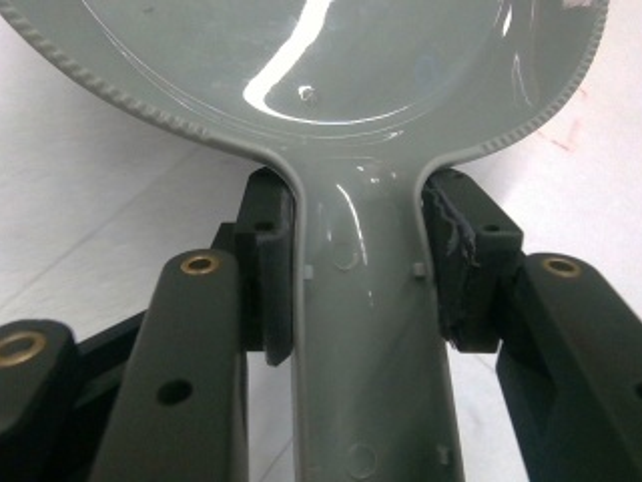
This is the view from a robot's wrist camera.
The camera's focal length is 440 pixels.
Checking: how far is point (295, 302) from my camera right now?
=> Around 88 mm.
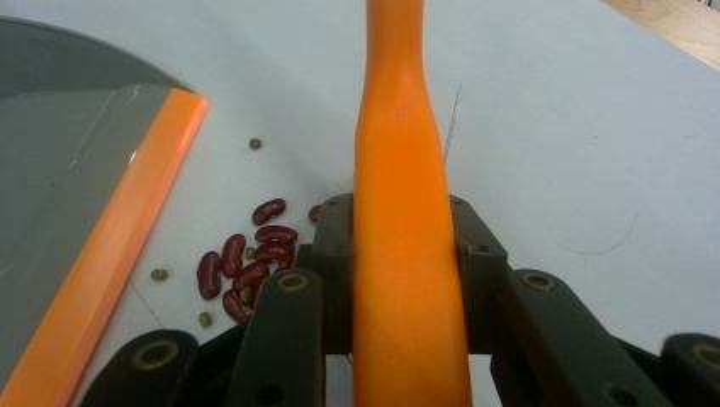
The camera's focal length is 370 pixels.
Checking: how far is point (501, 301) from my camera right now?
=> Around 73 mm.
